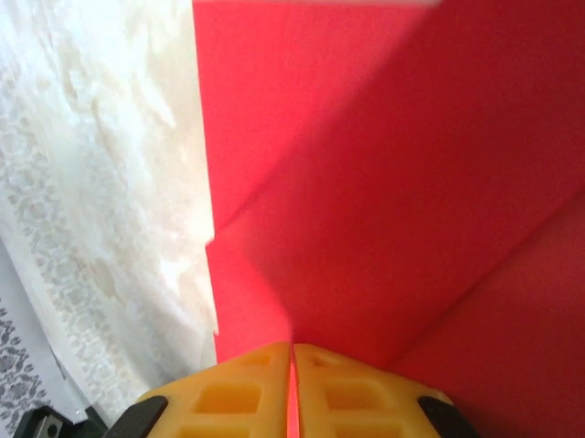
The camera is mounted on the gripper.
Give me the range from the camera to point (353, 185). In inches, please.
approx. 2.4 inches
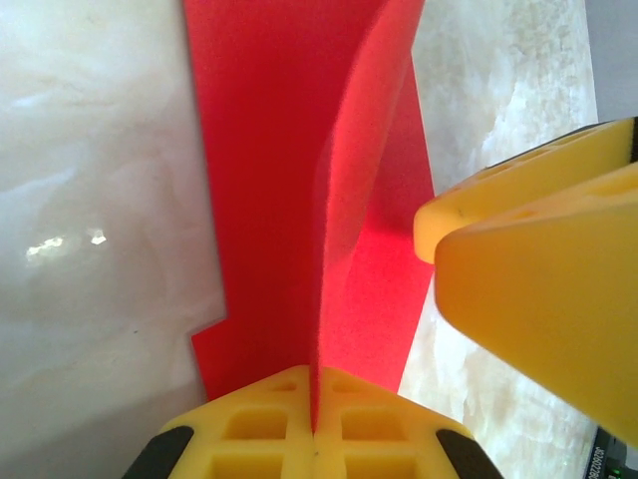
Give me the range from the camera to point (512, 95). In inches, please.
approx. 8.7 inches
